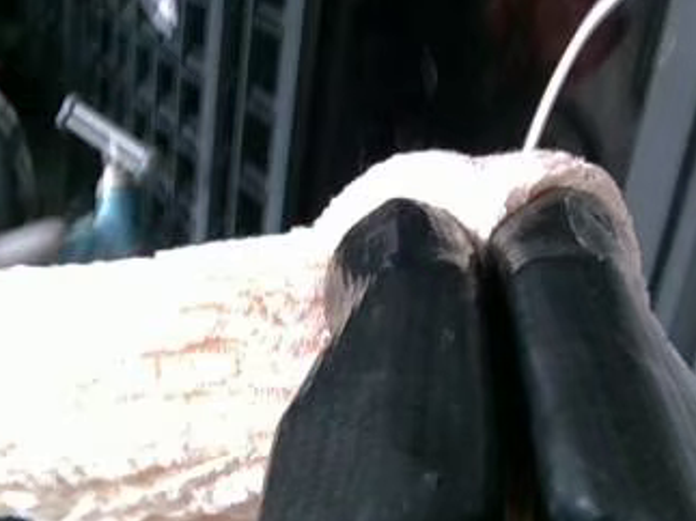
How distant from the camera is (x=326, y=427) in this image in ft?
0.210

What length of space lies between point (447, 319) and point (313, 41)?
1.174 metres

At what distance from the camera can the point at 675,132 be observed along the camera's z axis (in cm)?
70.8

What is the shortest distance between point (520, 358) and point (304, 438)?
0.70 inches

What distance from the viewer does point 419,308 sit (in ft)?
0.226

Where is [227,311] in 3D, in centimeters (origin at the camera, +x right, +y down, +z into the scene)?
(-1.4, 0.6, 10.4)

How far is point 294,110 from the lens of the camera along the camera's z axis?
4.152 feet

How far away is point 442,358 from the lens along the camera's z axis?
65 millimetres

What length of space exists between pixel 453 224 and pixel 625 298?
0.065ft

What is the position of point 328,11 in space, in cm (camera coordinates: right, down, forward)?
(-2.7, -33.8, 116.0)

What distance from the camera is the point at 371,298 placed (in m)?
0.072

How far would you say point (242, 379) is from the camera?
0.104 metres

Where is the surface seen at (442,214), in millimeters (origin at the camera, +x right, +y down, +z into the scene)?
(9, -5, 85)

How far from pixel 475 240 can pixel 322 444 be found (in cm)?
3.1

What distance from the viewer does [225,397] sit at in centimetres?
10.4

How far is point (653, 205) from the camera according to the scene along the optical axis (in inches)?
29.34
